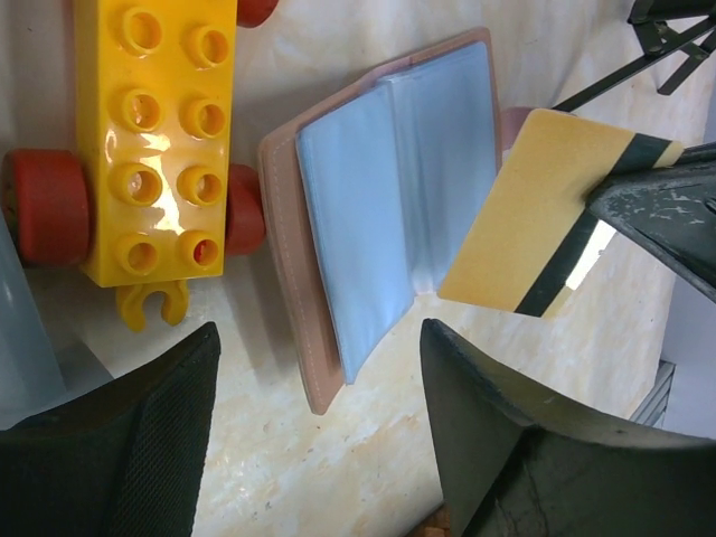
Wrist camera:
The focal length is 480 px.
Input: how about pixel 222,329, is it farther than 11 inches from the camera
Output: no
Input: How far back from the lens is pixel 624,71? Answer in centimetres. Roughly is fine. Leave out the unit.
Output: 28
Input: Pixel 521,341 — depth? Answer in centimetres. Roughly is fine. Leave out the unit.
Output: 34
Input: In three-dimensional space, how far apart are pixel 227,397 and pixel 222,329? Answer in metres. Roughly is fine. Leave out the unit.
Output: 0.03
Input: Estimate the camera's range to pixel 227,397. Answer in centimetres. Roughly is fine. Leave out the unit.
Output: 17
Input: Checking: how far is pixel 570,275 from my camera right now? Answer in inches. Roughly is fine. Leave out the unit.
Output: 8
